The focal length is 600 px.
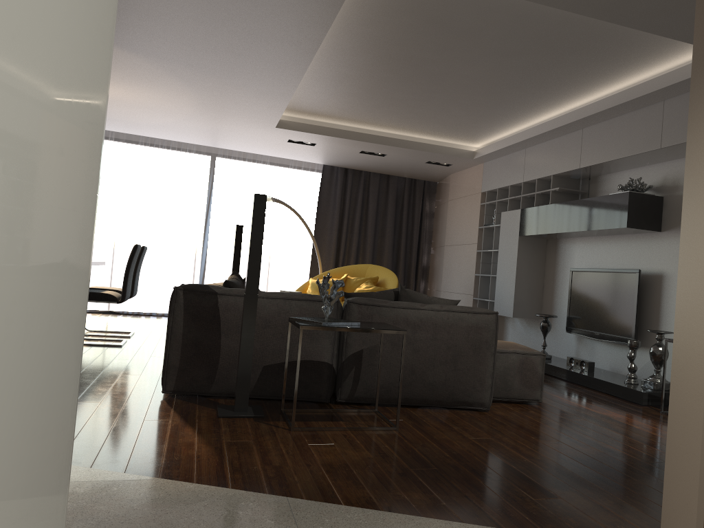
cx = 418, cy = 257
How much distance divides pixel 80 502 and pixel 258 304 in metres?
1.86

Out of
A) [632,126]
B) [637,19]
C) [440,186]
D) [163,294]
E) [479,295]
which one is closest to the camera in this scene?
[637,19]

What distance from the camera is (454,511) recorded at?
2269 millimetres

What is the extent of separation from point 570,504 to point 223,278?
25.3 ft

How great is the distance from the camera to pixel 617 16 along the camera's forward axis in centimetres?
358

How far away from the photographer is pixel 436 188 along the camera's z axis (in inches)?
406

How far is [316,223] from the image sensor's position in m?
9.45

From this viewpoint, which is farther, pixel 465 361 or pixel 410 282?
pixel 410 282

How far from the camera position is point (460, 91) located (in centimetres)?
581

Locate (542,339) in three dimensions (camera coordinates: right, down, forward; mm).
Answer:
(1466, 960, 7140)

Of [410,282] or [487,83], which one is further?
[410,282]

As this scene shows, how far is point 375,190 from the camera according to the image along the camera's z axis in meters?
9.82

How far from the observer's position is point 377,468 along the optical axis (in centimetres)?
269

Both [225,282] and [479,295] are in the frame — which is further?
[479,295]

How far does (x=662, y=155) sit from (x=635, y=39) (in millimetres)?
1280

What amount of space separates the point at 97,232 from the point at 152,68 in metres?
4.06

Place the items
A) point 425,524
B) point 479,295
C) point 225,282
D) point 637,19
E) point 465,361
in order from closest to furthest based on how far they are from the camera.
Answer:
point 425,524, point 637,19, point 465,361, point 225,282, point 479,295

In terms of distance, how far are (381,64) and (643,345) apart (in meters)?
3.45

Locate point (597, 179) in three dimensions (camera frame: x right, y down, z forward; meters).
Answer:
(1.89, -0.83, 6.41)

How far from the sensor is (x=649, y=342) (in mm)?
5461

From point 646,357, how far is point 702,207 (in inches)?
151

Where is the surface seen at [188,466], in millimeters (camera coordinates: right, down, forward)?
(-957, 867, 2516)

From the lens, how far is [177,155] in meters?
8.96
